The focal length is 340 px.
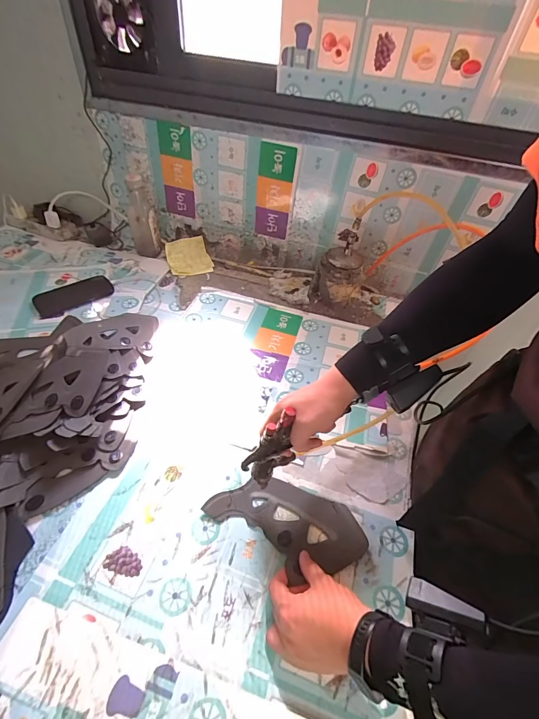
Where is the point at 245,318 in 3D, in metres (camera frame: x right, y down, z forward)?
(-0.058, -0.098, 0.806)

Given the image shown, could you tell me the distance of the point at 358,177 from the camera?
765 millimetres

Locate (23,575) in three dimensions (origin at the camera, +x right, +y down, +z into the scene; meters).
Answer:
(-0.317, 0.278, 0.436)

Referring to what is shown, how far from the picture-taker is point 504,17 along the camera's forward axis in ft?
1.830

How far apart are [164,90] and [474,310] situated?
32.05 inches

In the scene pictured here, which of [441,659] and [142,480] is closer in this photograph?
[441,659]

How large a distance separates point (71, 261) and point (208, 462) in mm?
731

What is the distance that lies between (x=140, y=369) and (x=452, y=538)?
0.559 meters

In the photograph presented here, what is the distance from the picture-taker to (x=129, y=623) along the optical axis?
40.9cm

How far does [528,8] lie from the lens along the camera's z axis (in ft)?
1.787

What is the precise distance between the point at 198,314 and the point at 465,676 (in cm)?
71.7

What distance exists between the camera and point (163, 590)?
434mm

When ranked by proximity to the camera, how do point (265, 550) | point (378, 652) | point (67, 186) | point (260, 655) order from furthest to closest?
1. point (67, 186)
2. point (265, 550)
3. point (260, 655)
4. point (378, 652)

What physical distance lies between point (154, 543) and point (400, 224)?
0.810m

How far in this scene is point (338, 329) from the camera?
0.801m

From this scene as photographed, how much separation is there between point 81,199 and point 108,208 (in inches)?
3.45

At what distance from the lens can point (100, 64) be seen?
77.2 centimetres

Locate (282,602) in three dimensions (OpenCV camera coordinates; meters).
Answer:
(0.015, 0.277, 0.387)

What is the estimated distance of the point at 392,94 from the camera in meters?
0.662

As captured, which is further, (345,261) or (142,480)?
(345,261)

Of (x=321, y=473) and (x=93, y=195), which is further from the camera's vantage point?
(x=93, y=195)

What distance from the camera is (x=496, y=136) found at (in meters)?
0.656

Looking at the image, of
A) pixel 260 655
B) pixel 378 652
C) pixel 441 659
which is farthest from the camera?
pixel 260 655
